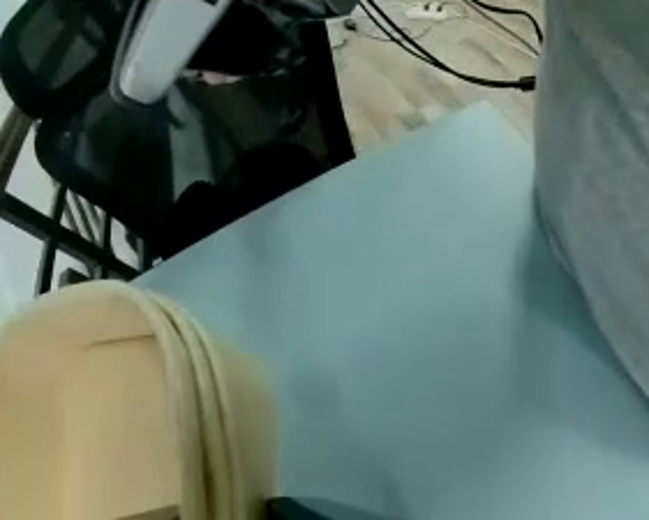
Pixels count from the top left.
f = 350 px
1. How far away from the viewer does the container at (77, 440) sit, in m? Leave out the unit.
0.109
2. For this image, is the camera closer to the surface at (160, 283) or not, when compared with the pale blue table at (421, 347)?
no
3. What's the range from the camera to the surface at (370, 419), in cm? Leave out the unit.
32.8
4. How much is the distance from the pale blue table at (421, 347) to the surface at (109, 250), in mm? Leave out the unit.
940
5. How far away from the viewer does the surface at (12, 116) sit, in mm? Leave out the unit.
756
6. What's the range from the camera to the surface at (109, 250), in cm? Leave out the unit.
92.2
